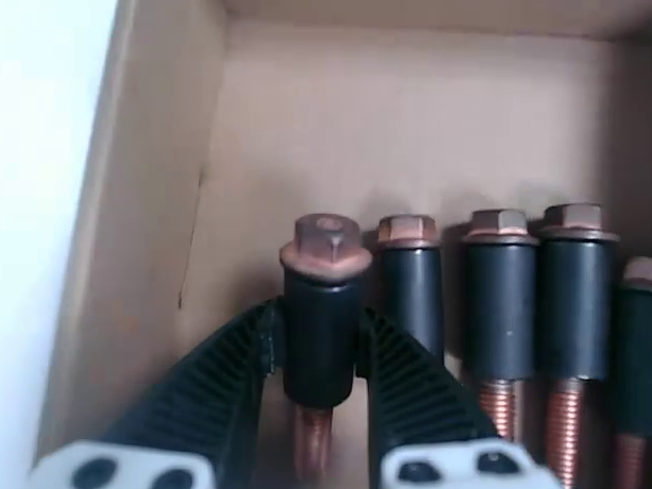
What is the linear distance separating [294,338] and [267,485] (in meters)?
0.059

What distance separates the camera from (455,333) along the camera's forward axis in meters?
0.147

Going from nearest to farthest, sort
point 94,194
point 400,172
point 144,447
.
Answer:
point 144,447 → point 94,194 → point 400,172

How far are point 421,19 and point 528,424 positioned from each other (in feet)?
0.414

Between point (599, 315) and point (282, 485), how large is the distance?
10.4 cm

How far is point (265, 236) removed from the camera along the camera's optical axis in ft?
0.509

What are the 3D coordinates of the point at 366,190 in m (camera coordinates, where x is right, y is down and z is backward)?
(0.013, -0.017, -0.154)

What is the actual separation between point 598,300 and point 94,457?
0.120 m

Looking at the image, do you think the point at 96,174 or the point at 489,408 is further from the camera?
the point at 489,408

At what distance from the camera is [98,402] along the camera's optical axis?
0.117 metres

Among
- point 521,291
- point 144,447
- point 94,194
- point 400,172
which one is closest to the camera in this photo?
point 144,447

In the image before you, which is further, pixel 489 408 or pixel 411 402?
pixel 489 408

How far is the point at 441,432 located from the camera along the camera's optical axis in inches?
3.37

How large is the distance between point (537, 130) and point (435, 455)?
4.35 inches

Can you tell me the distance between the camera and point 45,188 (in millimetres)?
166

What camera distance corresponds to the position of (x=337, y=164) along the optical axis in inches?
6.11

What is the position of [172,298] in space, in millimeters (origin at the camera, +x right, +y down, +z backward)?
(-48, 17, -151)

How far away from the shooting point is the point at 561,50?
0.151 meters

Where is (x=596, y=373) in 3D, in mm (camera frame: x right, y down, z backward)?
(70, 33, -126)

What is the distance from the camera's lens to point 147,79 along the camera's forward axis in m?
0.119

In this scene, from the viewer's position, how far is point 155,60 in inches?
4.79

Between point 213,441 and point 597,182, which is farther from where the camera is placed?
point 597,182

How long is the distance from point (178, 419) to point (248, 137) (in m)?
0.097
